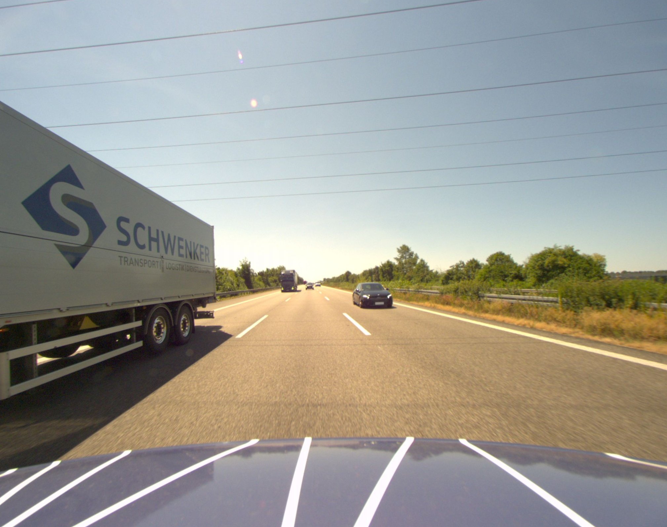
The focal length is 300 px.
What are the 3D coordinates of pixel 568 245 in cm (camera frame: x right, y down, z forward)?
(2932, -202, 4111)

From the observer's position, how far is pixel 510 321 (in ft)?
36.8

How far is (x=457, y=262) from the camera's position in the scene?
66.8 metres

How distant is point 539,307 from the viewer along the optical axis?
1092cm

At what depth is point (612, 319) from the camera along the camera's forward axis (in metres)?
8.10

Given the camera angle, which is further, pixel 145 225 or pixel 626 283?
pixel 626 283

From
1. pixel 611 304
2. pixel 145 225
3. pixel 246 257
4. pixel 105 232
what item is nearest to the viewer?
pixel 105 232

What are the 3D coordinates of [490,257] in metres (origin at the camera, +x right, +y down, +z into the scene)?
(26.97, -0.87, 55.65)

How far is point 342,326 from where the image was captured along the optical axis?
11.0 metres

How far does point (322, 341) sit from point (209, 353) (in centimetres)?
303

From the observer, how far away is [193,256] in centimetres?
821

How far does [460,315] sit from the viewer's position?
13575 millimetres

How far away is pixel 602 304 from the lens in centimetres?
880

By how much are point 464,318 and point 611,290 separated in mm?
4689

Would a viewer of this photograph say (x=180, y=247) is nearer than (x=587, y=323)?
Yes

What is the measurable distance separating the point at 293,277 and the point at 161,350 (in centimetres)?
4849

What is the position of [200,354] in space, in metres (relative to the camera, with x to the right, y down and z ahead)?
(-3.25, 2.21, 6.86)

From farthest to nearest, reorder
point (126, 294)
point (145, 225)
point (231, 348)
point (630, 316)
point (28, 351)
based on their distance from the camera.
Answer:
point (630, 316), point (231, 348), point (145, 225), point (126, 294), point (28, 351)

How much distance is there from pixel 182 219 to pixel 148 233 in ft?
6.00

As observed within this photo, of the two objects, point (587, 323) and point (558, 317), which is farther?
point (558, 317)

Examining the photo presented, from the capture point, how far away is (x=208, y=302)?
406 inches

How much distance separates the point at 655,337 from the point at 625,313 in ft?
4.32

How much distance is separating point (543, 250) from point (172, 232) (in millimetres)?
45993
